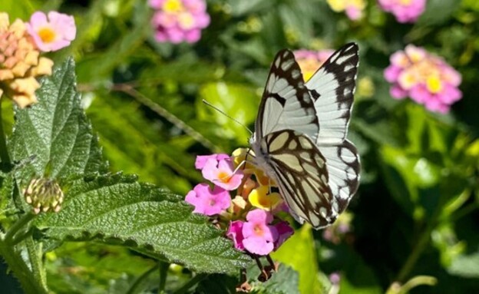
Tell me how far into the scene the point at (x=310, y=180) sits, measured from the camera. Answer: 24.7 cm
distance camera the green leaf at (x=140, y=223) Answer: 22.7 cm
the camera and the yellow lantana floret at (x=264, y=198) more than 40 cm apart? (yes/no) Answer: no
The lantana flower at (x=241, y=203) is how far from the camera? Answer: 24.1 cm
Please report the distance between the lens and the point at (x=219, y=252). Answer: 22.4 cm
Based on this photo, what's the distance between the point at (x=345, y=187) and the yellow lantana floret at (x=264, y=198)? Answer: 2.7 cm
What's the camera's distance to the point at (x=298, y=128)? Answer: 25.1 cm
